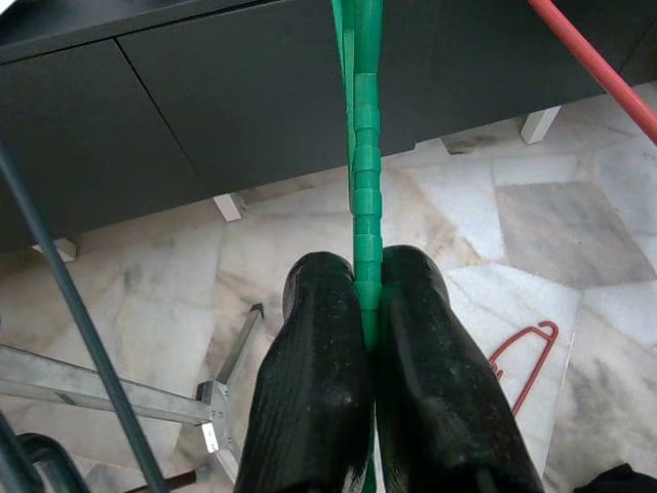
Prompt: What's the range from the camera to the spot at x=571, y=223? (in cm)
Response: 87.8 centimeters

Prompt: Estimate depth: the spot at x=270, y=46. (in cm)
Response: 47.3 centimeters

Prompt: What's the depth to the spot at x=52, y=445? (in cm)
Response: 20.7 centimeters

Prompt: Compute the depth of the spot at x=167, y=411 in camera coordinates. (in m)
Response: 0.409 meters

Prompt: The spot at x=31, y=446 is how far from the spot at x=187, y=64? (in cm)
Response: 39.9 centimeters

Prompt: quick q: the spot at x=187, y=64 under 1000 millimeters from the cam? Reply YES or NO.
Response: YES

